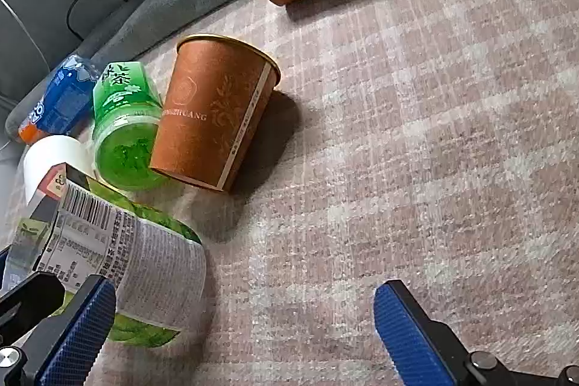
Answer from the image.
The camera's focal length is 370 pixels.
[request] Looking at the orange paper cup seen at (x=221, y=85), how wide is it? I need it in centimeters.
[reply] 5.8 centimeters
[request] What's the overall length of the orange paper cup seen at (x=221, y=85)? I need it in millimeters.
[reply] 88 millimeters
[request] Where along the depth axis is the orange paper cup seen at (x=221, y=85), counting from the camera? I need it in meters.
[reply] 0.207 meters
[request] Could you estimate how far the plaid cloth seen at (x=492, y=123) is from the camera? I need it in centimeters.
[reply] 15.0 centimeters
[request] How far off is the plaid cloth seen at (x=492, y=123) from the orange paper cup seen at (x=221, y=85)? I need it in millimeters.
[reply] 148 millimeters
